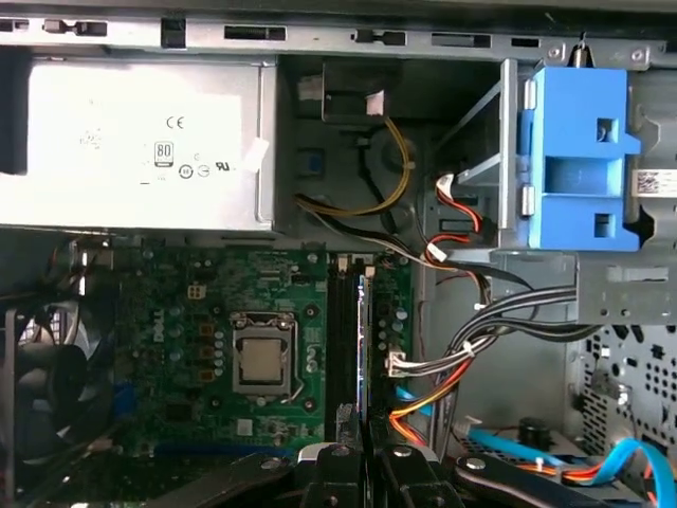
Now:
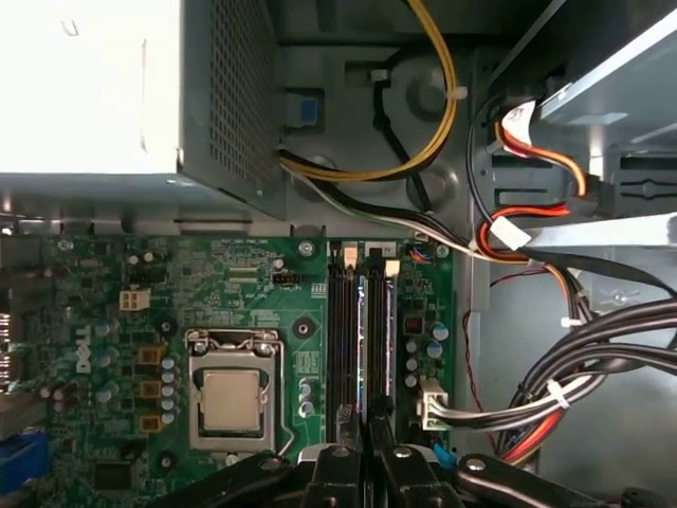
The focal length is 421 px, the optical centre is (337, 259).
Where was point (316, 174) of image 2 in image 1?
[322, 210]
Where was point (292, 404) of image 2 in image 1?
[302, 363]
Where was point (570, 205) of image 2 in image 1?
[470, 237]
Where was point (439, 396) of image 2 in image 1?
[399, 354]
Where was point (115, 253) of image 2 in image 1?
[182, 260]
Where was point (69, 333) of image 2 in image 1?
[148, 315]
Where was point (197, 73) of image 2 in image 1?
[276, 182]
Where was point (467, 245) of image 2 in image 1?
[419, 257]
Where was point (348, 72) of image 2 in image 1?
[341, 136]
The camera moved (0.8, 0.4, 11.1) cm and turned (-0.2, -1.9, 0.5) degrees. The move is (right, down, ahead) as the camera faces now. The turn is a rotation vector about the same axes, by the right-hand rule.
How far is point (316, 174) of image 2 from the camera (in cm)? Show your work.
In image 1: (322, 210)
Lens distortion: small
Corrected for the turn = (322, 210) rotated by (0.2, 1.9, -0.5) degrees = (336, 209)
Disparity in y = 209 - 174 = 35 px
Pixels from centre = 209 - 259 = -50 px
Depth = (focal length × move down - pixels from centre × move ahead) / disparity = (421 × 0.4 - (-50) × 11.1) / 35 = (168.4 - (-555)) / 35 = 723.4 / 35 = 20.7 cm
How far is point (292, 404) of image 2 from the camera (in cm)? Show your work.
In image 1: (302, 363)
Lens distortion: small
Corrected for the turn = (302, 363) rotated by (0.2, 1.9, -0.5) degrees = (317, 361)
Disparity in y = 361 - 404 = -43 px
Pixels from centre = 361 - 259 = 102 px
Depth = (focal length × move down - pixels from centre × move ahead) / disparity = (421 × 0.4 - 102 × 11.1) / (-43) = (168.4 - 1132.2) / (-43) = -963.8 / (-43) = 22.4 cm
